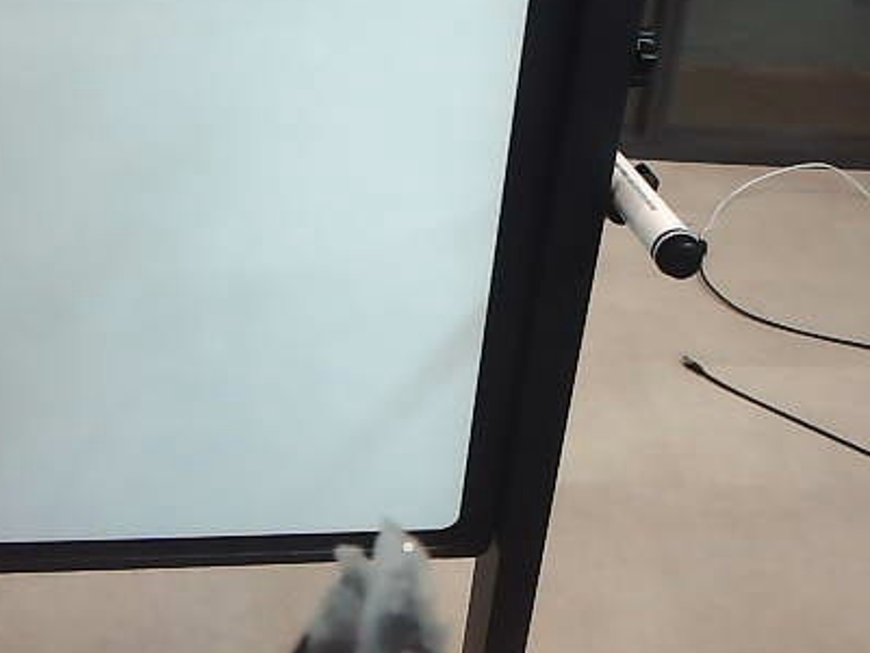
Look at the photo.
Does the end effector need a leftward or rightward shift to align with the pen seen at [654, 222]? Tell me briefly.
Hmm, right.

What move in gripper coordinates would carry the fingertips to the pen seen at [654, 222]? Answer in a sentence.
Move 6.6 cm right, 9.0 cm down and 21.0 cm forward.

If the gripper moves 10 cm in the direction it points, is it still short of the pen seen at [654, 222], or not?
Yes

